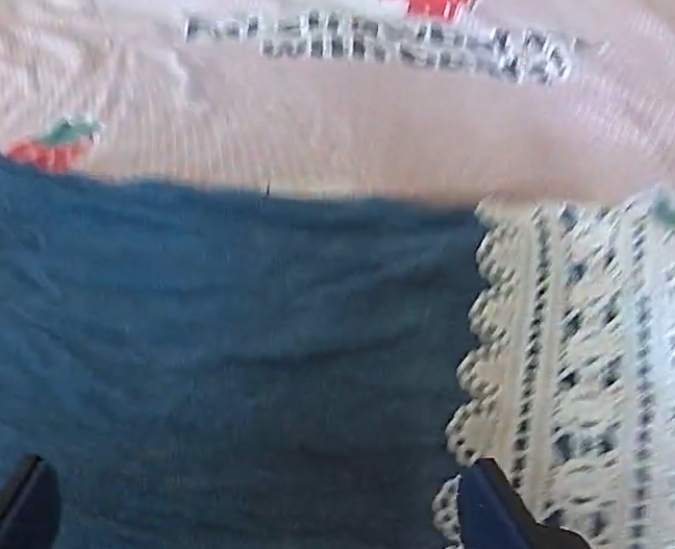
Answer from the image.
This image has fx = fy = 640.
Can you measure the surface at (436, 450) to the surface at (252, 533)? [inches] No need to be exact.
2 inches.

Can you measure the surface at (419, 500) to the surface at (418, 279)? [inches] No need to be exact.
3 inches.

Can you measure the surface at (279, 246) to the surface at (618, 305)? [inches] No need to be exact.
4 inches.

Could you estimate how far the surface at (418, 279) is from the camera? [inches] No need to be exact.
8 inches.

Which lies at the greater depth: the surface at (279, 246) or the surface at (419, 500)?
The surface at (279, 246).

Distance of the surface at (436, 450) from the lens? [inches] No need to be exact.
6 inches.

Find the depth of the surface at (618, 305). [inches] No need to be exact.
7 inches.

